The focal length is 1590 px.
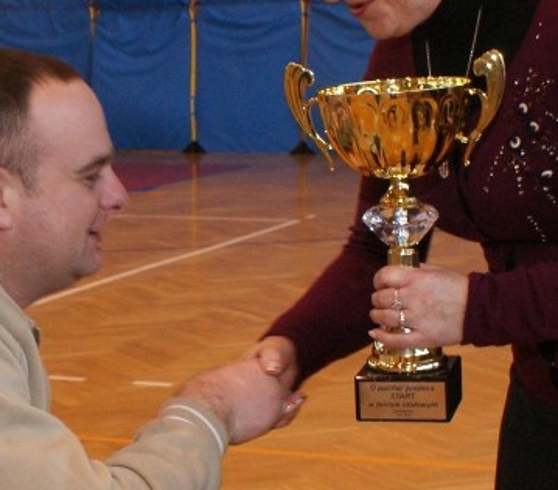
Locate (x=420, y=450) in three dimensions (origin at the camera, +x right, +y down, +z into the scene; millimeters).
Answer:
(426, 617, 4773)

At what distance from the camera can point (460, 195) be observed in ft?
6.10

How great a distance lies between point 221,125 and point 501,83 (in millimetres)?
14002

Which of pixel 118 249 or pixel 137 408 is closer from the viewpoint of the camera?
pixel 137 408

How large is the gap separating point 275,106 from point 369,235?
13.4m

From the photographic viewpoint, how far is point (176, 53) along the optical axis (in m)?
15.6

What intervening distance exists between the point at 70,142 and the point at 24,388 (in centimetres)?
29

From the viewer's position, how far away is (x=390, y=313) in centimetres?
169

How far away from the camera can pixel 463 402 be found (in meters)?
5.39

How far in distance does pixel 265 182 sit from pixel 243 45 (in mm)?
2824

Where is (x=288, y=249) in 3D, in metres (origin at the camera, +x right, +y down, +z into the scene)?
(0.05, 0.03, 8.90)

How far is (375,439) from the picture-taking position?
4901 millimetres

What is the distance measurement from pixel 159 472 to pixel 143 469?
16 millimetres

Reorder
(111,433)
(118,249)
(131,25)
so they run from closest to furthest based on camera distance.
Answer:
(111,433)
(118,249)
(131,25)

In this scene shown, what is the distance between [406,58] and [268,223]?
8244 mm

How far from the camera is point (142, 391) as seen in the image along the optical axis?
5537 millimetres

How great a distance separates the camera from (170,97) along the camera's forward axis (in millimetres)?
15701

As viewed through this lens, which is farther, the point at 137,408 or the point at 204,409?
the point at 137,408

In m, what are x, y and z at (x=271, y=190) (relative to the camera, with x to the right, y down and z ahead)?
(-0.06, -0.42, 12.28)

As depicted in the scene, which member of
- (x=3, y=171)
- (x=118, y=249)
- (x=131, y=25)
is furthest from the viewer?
(x=131, y=25)

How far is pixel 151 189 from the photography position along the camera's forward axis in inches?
500

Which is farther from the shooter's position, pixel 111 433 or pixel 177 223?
pixel 177 223

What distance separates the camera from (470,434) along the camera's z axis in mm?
4959
